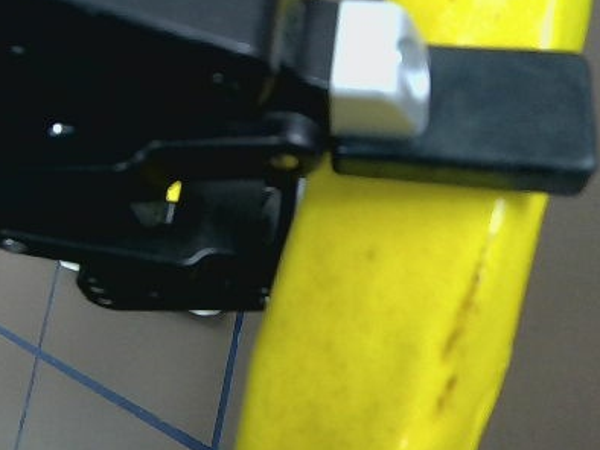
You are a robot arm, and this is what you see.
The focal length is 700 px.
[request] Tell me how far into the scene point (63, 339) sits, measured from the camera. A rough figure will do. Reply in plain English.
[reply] From where the picture was taken, point (63, 339) is about 0.83m away.
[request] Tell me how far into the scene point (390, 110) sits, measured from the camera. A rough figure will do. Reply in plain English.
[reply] From where the picture was taken, point (390, 110) is about 0.09m away.
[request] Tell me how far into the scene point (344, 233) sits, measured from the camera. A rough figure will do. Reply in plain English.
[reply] From where the picture was taken, point (344, 233) is about 0.11m away.
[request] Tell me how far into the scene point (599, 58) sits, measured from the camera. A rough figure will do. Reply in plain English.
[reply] From where the picture was taken, point (599, 58) is about 0.38m away.
